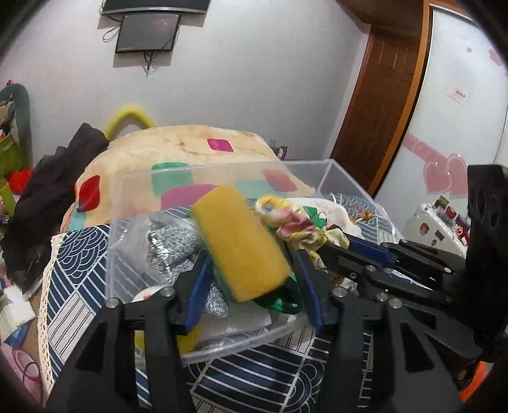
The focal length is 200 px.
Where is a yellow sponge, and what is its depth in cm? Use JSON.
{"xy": [253, 266], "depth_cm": 9.6}
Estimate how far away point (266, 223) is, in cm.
13.2
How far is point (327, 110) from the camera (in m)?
1.867
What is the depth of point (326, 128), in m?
2.049
